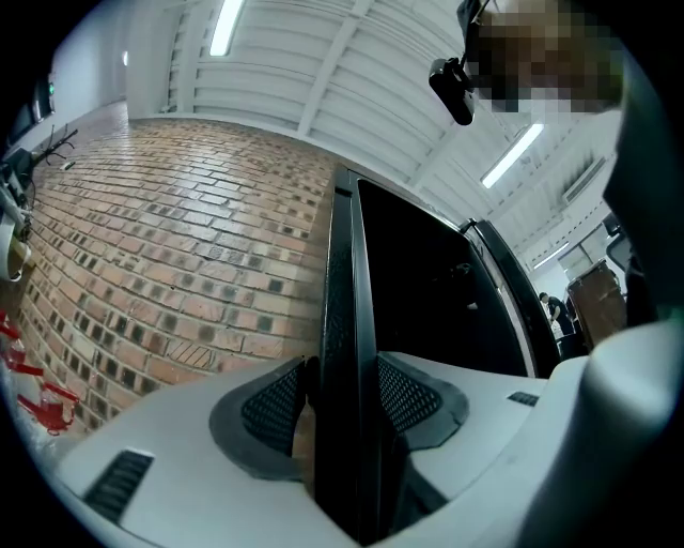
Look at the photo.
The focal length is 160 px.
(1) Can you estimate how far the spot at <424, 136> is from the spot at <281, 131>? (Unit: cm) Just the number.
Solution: 154.0
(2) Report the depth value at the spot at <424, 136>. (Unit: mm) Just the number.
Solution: 1399
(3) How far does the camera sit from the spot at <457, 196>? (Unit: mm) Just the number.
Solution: 1940
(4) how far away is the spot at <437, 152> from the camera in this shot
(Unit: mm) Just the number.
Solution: 1483
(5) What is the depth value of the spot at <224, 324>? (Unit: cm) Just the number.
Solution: 34.2
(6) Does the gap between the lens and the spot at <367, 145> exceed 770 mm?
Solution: yes
